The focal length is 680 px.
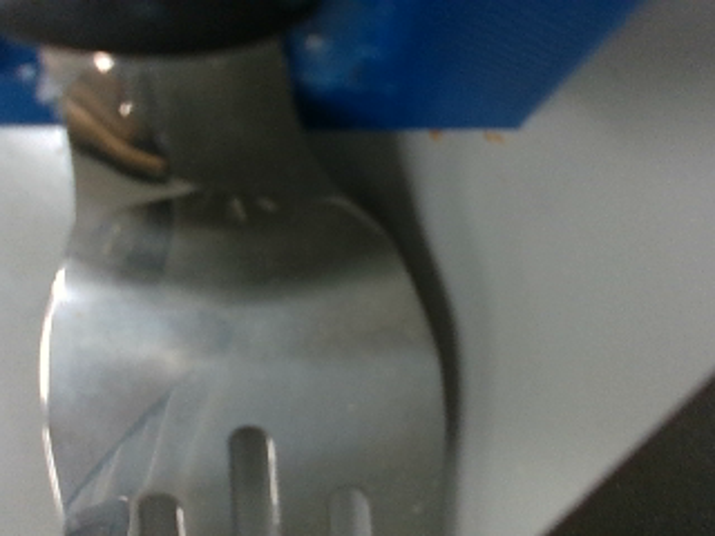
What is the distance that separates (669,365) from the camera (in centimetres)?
8.2

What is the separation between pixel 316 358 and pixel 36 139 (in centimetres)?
3.7

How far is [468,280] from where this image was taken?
0.08m

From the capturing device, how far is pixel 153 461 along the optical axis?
7.8 cm

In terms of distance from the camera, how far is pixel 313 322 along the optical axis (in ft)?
0.25

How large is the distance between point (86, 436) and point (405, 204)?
4.4cm

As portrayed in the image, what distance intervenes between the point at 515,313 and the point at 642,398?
0.77 inches

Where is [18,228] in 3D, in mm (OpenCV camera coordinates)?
(-37, -4, 72)

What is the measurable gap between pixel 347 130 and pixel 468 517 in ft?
0.17

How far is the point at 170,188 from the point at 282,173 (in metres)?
0.01

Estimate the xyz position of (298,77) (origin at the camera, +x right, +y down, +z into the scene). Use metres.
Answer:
(-0.007, -0.019, 0.068)

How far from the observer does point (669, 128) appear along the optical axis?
7.3 cm

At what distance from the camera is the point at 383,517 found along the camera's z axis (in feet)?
0.28

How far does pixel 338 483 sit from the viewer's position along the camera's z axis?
3.25 inches

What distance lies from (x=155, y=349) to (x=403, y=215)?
0.03 meters

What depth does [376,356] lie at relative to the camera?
0.08 metres

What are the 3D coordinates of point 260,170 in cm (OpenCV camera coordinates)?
(-1.1, -1.0, 7.1)

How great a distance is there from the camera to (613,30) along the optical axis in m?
0.07
